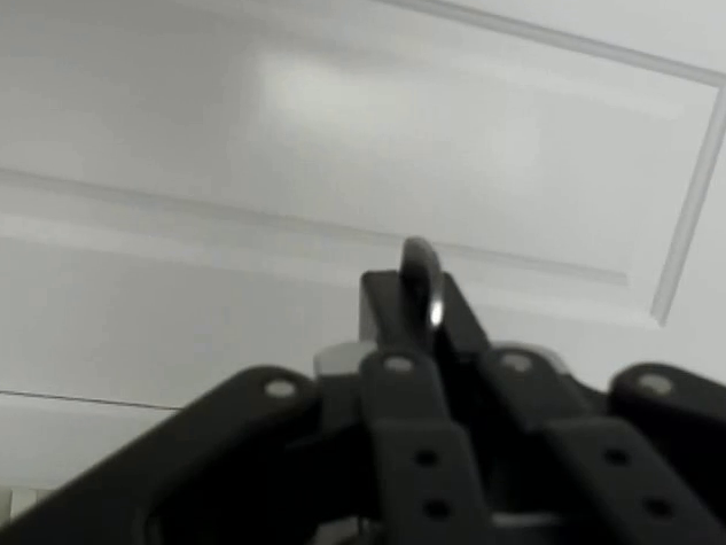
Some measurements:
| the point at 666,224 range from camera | 73.1 centimetres |
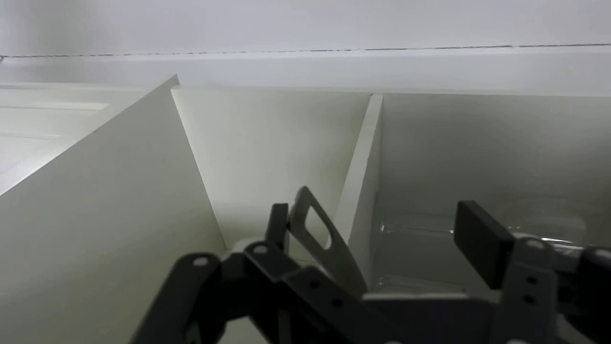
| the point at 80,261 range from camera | 32.2 centimetres |
